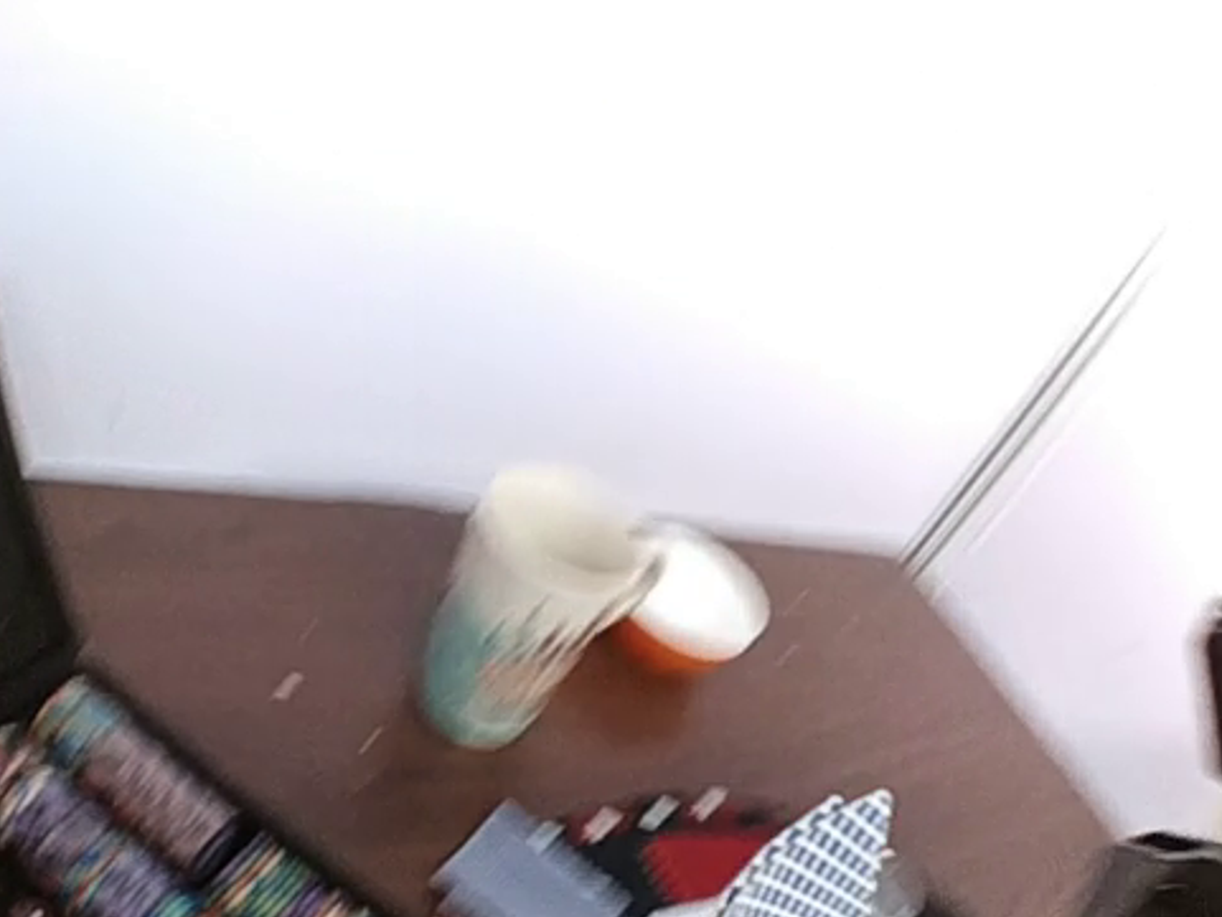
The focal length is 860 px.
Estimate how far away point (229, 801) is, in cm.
33.3
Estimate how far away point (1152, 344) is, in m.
0.83
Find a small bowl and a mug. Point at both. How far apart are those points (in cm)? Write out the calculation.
Small bowl: at (694, 593), depth ≈ 64.6 cm
Mug: at (537, 511), depth ≈ 46.1 cm
Gap in the image plane ≈ 10.0 cm
Depth gap = 64.6 - 46.1 = 18.5 cm
Distance = √(gap in the image plane² + depth gap²) = √(10.0² + 18.5²) = 21.0 cm
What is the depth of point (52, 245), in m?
0.36
